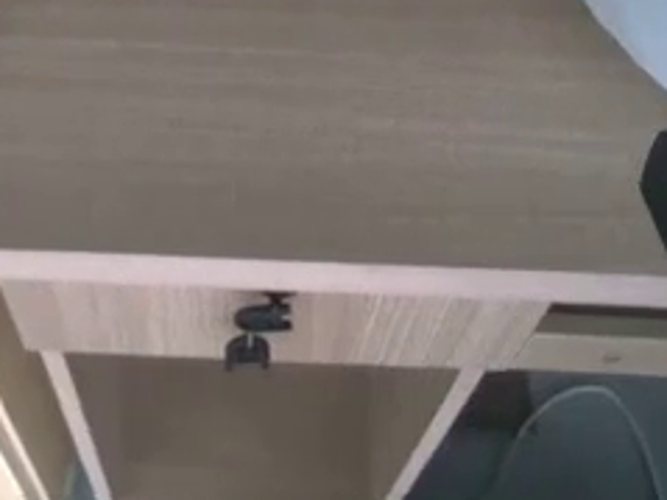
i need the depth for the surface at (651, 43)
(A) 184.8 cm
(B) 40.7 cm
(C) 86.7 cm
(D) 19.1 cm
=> (B)
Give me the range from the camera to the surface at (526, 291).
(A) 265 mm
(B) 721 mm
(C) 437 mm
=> (C)
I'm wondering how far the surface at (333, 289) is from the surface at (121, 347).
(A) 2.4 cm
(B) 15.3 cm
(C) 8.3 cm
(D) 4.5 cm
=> (B)
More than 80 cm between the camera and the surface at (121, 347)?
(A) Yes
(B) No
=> (B)
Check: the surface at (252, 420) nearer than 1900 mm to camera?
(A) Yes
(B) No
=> (A)
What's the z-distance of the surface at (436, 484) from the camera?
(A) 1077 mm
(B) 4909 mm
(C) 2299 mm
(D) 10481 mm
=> (A)
